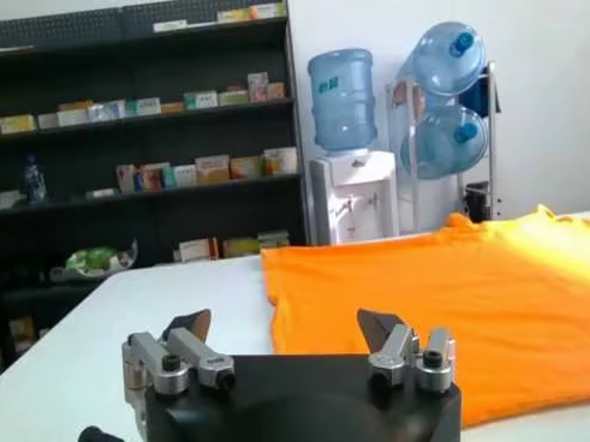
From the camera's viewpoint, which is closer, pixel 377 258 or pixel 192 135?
pixel 377 258

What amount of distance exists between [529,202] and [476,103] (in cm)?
75.4

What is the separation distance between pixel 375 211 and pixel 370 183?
126 mm

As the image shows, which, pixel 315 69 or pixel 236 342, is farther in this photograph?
pixel 315 69

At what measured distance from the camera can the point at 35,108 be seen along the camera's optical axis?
1.748 meters

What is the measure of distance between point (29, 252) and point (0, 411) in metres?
1.882

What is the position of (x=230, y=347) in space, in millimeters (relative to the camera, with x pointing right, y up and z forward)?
(-65, -125, 385)

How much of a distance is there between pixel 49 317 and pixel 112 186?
0.736 metres

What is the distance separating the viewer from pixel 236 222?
1.935 meters

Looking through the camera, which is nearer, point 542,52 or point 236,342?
point 236,342

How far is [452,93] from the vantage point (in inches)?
64.22

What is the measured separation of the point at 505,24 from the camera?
6.307ft

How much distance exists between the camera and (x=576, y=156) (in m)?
2.096

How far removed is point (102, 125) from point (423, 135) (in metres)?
1.323

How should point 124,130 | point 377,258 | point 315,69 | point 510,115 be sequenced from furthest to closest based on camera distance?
point 510,115
point 124,130
point 315,69
point 377,258

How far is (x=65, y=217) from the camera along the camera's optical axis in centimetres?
185.0

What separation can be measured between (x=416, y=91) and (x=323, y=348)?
1.514 m

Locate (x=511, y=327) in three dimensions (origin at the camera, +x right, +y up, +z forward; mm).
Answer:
(197, -97, 370)

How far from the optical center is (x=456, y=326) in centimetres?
38.1

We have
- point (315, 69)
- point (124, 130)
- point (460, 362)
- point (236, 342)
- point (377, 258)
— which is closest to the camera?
point (460, 362)

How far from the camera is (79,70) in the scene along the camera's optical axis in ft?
5.662

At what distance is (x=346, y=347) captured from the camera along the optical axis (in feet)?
1.179

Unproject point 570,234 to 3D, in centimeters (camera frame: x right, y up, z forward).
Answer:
(40.7, -2.1, 60.8)
